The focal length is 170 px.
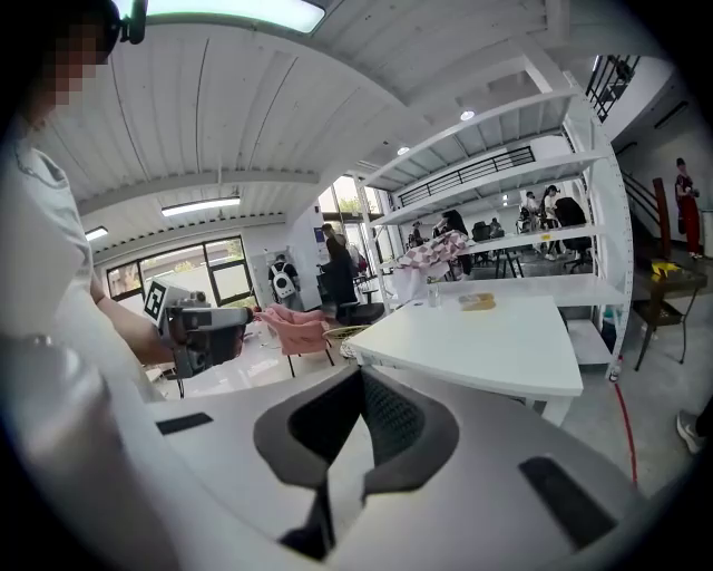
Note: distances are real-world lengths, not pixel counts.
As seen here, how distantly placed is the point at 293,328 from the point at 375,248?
122.4 centimetres

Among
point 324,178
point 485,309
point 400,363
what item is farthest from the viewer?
point 324,178

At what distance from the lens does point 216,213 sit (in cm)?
286.1

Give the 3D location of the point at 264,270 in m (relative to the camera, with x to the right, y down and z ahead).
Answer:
(-2.146, -0.320, 3.514)

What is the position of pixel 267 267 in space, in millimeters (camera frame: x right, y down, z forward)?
(-2086, -399, 3558)

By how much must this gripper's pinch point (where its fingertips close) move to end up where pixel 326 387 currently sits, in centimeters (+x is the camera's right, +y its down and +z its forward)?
(-1.0, 0.1, -2.6)

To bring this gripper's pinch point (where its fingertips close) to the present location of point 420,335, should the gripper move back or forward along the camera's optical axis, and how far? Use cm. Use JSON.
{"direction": "forward", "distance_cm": 53.4}

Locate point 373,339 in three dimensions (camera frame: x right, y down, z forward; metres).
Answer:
(0.063, 0.240, 0.711)

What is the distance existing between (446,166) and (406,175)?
0.428 meters

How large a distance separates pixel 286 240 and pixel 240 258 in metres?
1.276

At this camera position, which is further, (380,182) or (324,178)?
(324,178)

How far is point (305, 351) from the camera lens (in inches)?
69.92

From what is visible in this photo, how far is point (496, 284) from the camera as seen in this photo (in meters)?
1.233

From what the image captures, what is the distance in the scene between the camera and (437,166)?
139.7 centimetres

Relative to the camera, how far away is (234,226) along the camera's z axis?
3.339 meters

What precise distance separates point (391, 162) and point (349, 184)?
5132 mm

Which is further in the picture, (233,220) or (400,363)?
(233,220)

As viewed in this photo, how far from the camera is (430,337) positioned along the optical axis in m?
0.599

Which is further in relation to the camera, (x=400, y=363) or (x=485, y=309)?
(x=485, y=309)

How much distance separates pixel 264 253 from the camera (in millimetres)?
3517

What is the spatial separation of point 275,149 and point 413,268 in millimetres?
2370

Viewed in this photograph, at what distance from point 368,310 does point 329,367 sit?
2.702 ft

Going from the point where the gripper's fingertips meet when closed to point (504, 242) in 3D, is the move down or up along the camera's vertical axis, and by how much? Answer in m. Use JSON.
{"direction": "up", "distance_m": 0.315}

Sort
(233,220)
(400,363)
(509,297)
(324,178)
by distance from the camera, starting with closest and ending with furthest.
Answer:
(400,363), (509,297), (324,178), (233,220)

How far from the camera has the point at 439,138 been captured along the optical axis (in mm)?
902

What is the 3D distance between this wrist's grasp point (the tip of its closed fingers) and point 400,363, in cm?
49.0

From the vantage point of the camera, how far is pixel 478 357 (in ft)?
1.327
